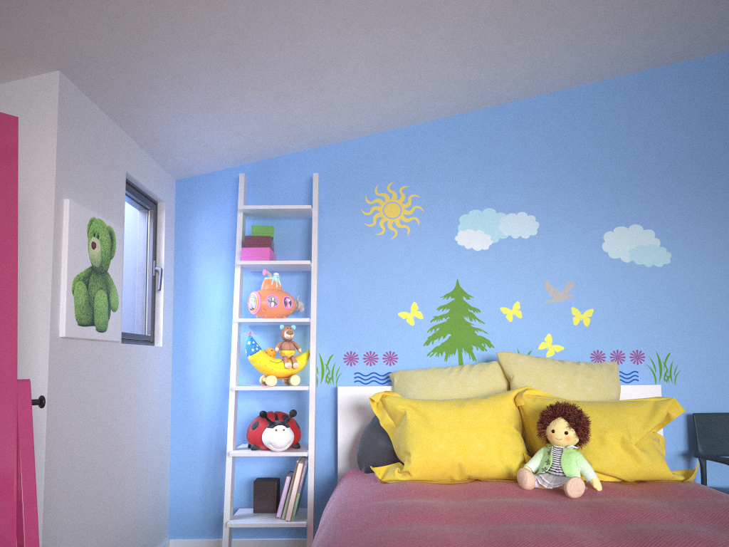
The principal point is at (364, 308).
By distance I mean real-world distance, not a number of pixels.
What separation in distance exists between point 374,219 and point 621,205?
4.07ft

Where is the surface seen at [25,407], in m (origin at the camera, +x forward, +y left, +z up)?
(1.35, 0.73, -0.21)

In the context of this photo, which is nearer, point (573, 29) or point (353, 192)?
point (573, 29)

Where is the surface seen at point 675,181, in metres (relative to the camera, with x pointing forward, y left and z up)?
(3.18, -1.57, 0.64)

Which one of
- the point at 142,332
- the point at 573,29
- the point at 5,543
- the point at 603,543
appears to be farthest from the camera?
the point at 142,332

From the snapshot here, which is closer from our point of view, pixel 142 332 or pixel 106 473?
pixel 106 473

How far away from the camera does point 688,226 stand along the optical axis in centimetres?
316

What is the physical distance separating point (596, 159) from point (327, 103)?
1.42 meters

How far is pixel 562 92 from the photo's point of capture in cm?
322

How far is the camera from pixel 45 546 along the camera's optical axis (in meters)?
1.88

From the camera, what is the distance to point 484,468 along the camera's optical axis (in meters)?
2.36

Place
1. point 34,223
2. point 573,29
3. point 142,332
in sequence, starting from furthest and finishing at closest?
1. point 142,332
2. point 573,29
3. point 34,223

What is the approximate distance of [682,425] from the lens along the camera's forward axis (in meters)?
3.08

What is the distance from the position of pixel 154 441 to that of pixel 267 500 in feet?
1.89

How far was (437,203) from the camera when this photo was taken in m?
3.17

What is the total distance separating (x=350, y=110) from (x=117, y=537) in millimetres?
2024

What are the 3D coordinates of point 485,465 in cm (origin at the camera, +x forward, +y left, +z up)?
(236, -45, -59)

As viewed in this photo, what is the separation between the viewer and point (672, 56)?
10.3ft

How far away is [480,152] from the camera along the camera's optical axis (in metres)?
3.20

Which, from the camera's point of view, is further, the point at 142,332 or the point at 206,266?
the point at 206,266

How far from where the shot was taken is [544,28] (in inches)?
98.3

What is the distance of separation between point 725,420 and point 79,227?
9.66ft

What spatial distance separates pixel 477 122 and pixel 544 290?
92cm
